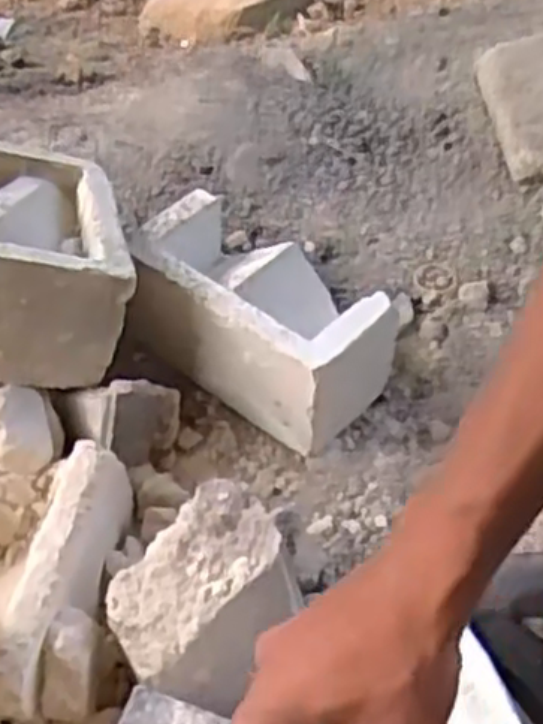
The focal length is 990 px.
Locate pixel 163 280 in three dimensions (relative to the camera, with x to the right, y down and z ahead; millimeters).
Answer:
(-81, -61, 737)

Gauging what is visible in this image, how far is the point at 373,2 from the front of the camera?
151.1 cm

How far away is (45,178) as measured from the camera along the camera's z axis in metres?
0.779

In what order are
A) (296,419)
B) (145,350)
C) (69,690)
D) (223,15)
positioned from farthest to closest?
(223,15), (145,350), (296,419), (69,690)

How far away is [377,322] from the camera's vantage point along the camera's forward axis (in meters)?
0.717

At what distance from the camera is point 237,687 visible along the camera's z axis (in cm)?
58.8

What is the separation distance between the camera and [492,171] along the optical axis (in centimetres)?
92.7

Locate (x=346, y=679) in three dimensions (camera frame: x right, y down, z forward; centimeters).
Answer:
(3.1, 13.2, 41.8)

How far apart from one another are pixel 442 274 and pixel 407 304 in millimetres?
53

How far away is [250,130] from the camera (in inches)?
38.76

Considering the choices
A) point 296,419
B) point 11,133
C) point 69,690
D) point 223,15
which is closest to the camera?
point 69,690

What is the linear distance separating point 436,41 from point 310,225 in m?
0.379

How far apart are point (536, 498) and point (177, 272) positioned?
38.4 centimetres

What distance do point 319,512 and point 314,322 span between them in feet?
0.454

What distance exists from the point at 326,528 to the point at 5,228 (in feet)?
1.008

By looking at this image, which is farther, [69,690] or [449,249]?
[449,249]

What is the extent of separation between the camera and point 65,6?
1.575 m

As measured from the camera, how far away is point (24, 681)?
55.3 centimetres

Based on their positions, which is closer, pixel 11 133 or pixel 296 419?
pixel 296 419

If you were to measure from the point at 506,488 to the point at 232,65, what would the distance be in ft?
2.799

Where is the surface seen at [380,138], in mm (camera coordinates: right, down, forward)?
(112, -230, 1004)

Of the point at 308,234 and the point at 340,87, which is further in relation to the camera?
the point at 340,87

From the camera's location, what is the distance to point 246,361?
0.724 m
